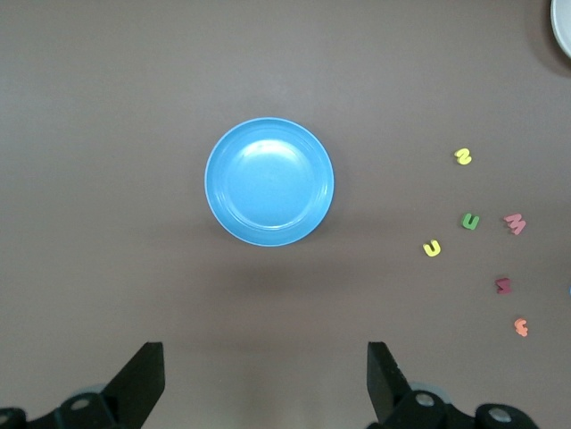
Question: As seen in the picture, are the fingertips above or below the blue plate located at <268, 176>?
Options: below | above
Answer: below

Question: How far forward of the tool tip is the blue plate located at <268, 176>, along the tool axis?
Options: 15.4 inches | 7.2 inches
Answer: 15.4 inches

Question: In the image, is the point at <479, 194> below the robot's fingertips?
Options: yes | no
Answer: no

